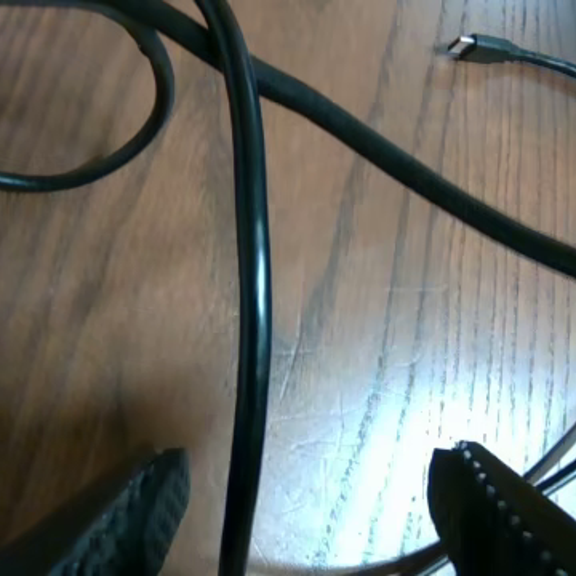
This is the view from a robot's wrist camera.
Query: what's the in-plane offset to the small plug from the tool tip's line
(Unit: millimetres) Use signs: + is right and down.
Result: +67, -67
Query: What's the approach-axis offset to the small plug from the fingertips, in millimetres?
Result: 157
